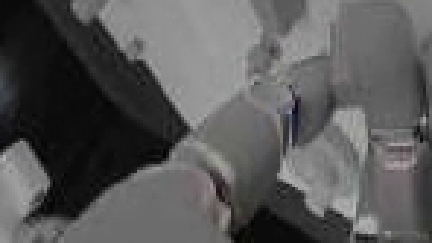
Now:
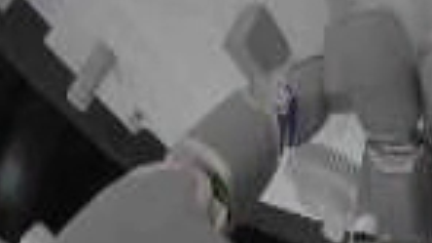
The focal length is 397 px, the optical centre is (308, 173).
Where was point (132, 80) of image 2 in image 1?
[138, 5]
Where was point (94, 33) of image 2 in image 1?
out of view
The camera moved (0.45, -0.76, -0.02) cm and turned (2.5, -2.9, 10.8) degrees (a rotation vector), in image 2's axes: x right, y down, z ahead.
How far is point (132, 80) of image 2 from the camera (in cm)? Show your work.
In image 1: (138, 5)
Lens distortion: too large to triangulate
Depth by eye ≈ 25.4 cm
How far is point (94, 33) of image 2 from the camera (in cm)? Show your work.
In image 1: out of view, so can't triangulate
Depth by eye ≈ 22.3 cm
